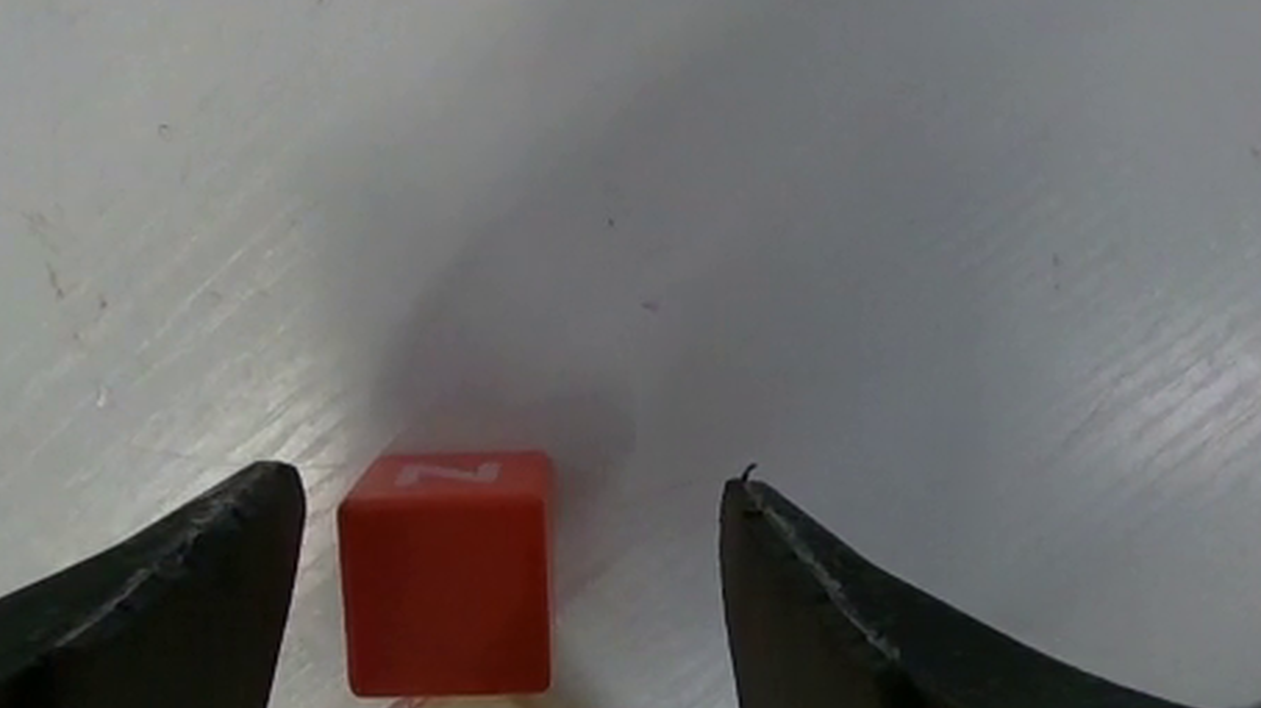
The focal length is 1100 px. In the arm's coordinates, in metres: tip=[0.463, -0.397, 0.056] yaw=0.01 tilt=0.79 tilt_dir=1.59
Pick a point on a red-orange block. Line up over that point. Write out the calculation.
Red-orange block: at (445, 534)
Spot straight below the gripper: (503, 495)
Error right in the image: about -0.008 m
Error up in the image: about -0.006 m
Image right, in the arm's axes = (cos(yaw), sin(yaw)) = (cos(0.01), sin(0.01)) = (1.000, 0.010)
Image up, in the arm's axes = (-sin(yaw), cos(yaw)) = (-0.010, 1.000)
Move = error right * image right + error up * image up = -0.008 * (1.000, 0.010) + (-0.006) * (-0.010, 1.000) = (-0.008, -0.006) m
Goal = tip + move = (0.463, -0.397) + (-0.008, -0.006) = (0.455, -0.403) m
Length of the move = sqrt((-0.008)^2 + (-0.006)^2) = 0.010 m
Lined up before the move (within 0.02 m)? 0.010 < 0.02, so yes
